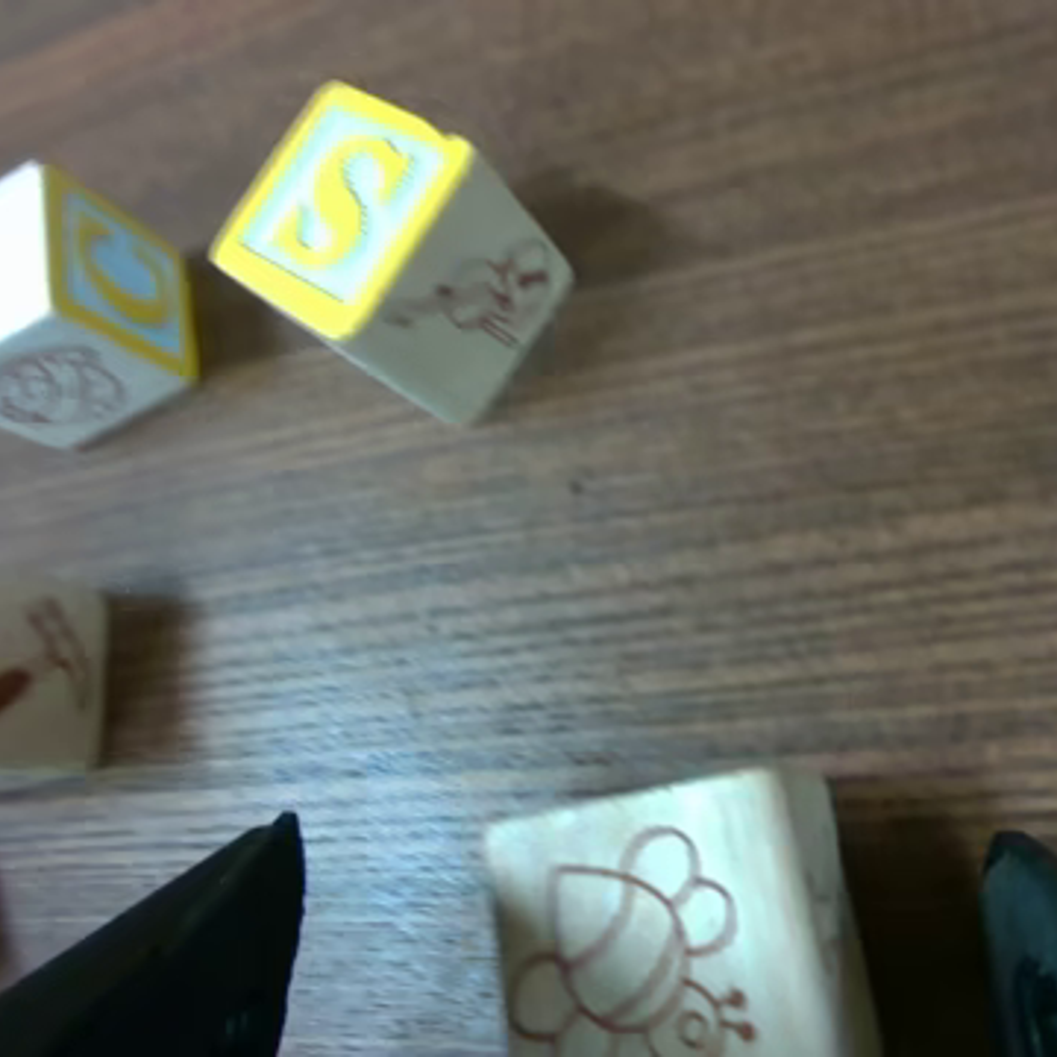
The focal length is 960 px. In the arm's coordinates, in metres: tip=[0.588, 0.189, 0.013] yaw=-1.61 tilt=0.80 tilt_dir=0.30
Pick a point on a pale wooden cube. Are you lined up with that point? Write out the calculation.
Pale wooden cube: pixel (679, 929)
Spot straight below the gripper: (637, 876)
Offset right in the image ~ 0.007 m
Offset up in the image ~ -0.004 m
Image right, in the arm's axes = (cos(yaw), sin(yaw)) = (cos(-1.61), sin(-1.61)) = (-0.039, -0.999)
Image up, in the arm's axes = (-sin(yaw), cos(yaw)) = (0.999, -0.039)
Move = offset right * image right + offset up * image up = 0.007 * (-0.039, -0.999) + (-0.004) * (0.999, -0.039) = (-0.004, -0.007) m
Goal = tip + move = (0.588, 0.189) + (-0.004, -0.007) = (0.584, 0.182) m
Length of the move = sqrt((-0.004)**2 + (-0.007)**2) = 0.008 m
Lined up (within 0.02 m)? 0.008 < 0.02, so yes
